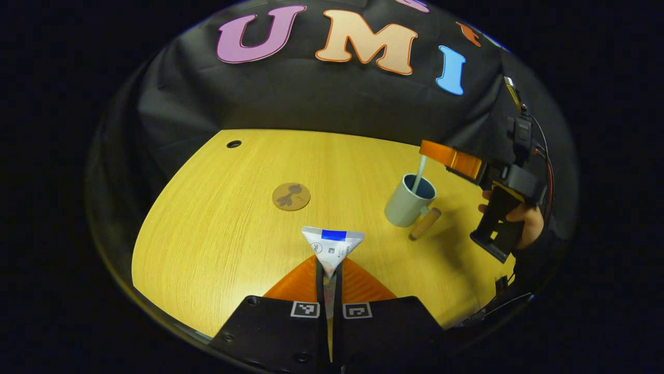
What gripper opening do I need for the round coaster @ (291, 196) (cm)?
8.5 centimetres
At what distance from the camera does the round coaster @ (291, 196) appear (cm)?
35.3 centimetres
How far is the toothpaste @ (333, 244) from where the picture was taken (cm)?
12.5 centimetres
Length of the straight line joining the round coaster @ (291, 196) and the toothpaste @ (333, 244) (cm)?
24.6 centimetres
